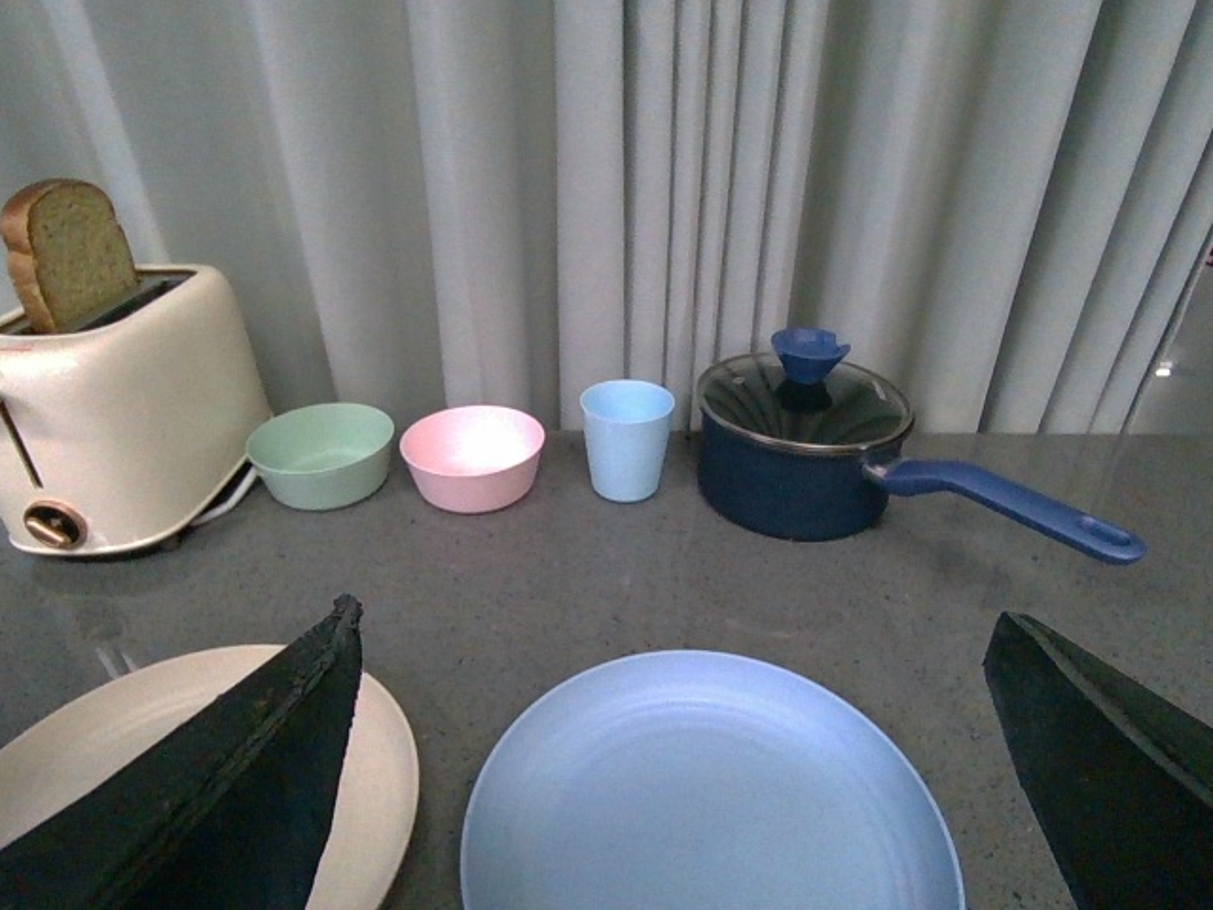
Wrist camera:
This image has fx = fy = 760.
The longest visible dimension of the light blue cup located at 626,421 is 0.103 meters.
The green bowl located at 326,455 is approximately 0.110 meters in width.
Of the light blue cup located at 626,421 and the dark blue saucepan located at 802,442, the light blue cup is less tall.
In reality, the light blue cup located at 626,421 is 0.064 meters wide.
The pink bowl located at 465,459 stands 0.043 meters high.
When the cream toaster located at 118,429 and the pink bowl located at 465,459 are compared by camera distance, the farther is the pink bowl.
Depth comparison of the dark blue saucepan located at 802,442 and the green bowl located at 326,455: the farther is the green bowl.
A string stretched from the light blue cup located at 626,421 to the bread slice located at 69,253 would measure 0.430 meters.
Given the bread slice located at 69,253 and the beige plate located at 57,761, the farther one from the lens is the bread slice.
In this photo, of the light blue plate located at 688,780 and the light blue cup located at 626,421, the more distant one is the light blue cup.
